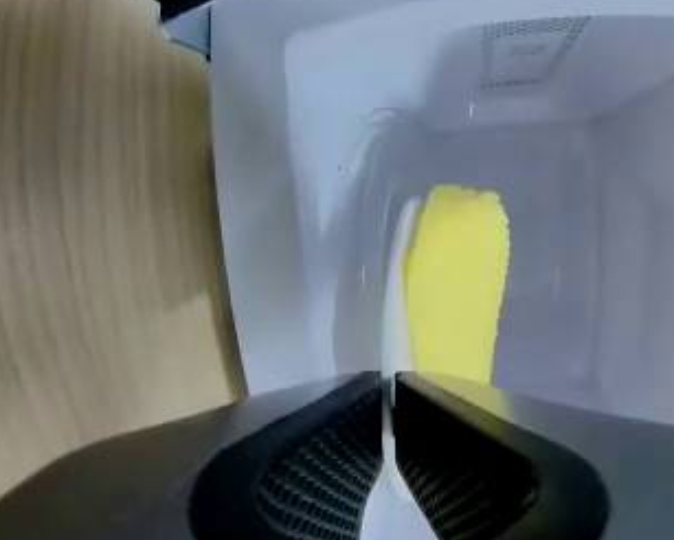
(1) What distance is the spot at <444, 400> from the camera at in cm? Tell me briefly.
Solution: The spot at <444, 400> sits about 8.3 cm away.
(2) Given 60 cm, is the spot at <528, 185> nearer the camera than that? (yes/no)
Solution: yes
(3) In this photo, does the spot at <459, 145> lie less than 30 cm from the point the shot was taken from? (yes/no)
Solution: yes
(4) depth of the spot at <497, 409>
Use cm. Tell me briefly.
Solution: Maybe 7.3 cm.
